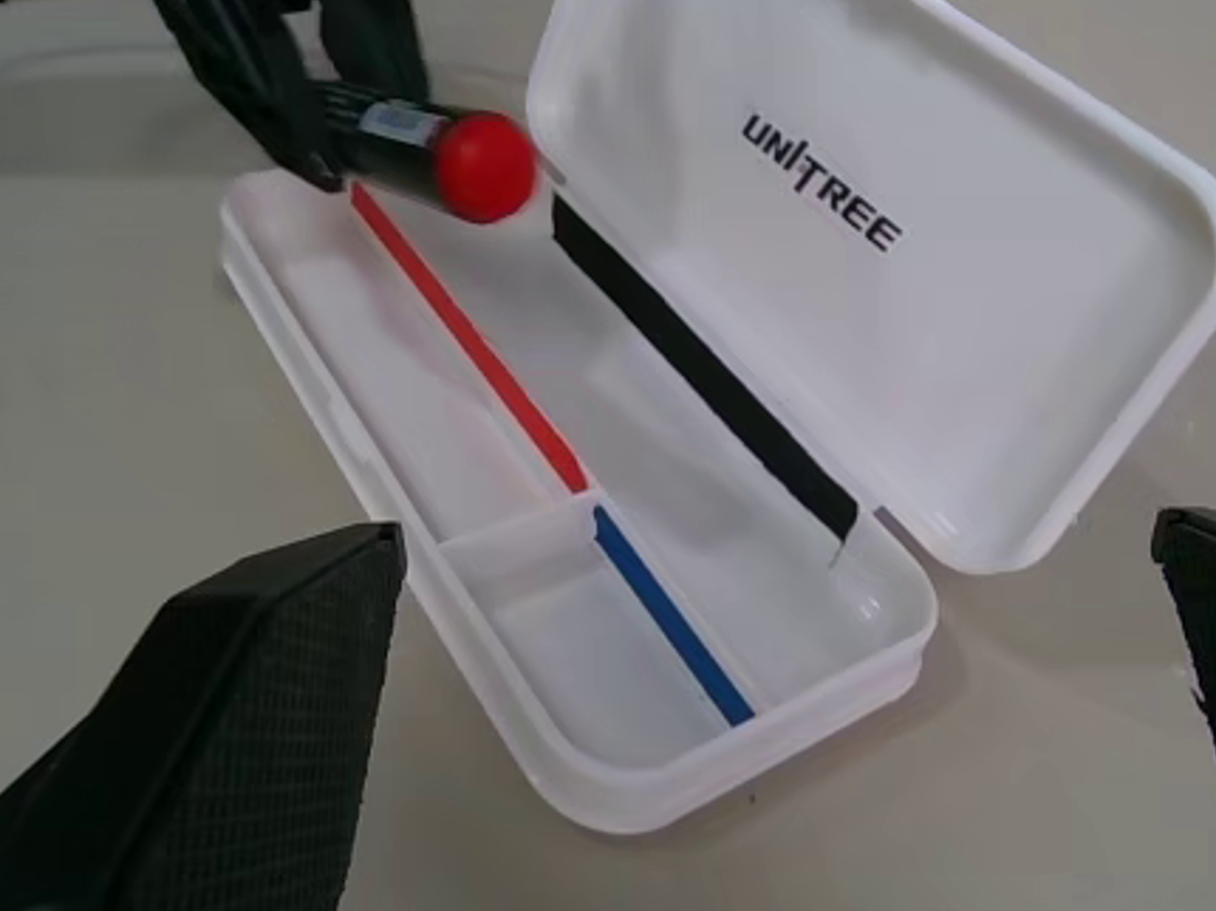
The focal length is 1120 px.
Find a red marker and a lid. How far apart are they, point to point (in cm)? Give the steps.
Red marker: at (473, 162), depth ≈ 24.0 cm
Lid: at (965, 275), depth ≈ 23.6 cm
Difference across the image ≈ 10.8 cm
Depth difference = 24.0 − 23.6 = 0.4 cm
Distance = √(difference across the image² + depth difference²) = √(10.8² + 0.4²) = 10.8 cm
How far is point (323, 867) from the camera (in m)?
0.080
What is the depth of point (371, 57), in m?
0.288
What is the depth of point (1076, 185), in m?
0.215
